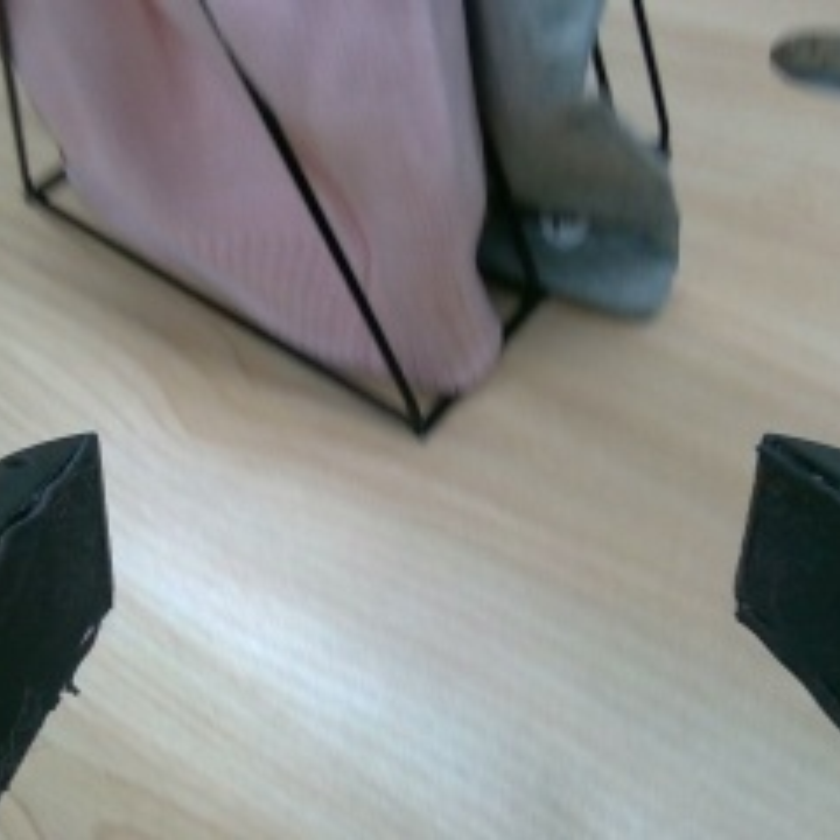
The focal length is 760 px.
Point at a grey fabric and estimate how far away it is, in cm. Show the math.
Pixel: (586, 173)
Edges: (508, 176), (630, 133)
Span in the image = sqrt((630 - 508)^2 + (176 - 133)^2) = 129 px
True span ≈ 3.2 cm
Distance = focal length * true span / span in the image = 760 * 3.2 / 129 = 18.9 cm
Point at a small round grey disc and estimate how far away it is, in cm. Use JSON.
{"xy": [827, 61], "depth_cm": 31.7}
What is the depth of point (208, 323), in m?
0.252
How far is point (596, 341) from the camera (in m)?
0.237
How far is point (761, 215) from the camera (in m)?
0.265
